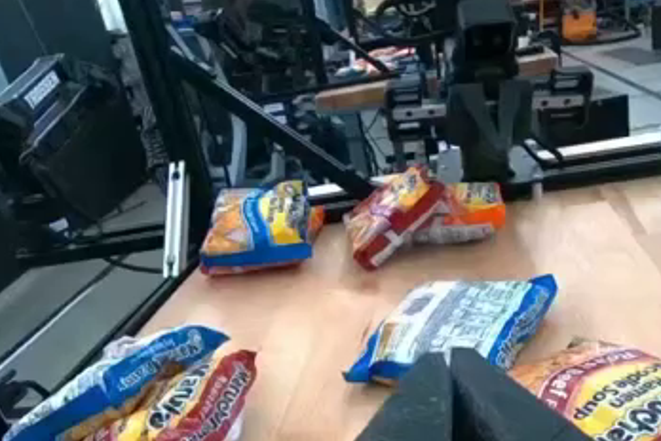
> To aim straight at the blue-yellow packet near (107, 388), how far up or down in the gripper frame should the gripper travel? Reply in plain English.
13.7 centimeters down in the wrist view.
> Exercise: find the lateral displacement from the fingertips to the blue-yellow packet near (107, 388). Reply in plain English.
My estimate is 17.8 centimeters left.
> How far forward is the blue-yellow packet near (107, 388), measured from the fingertips along where the gripper points? Reply in plain English.
I'd say 23.1 centimeters.
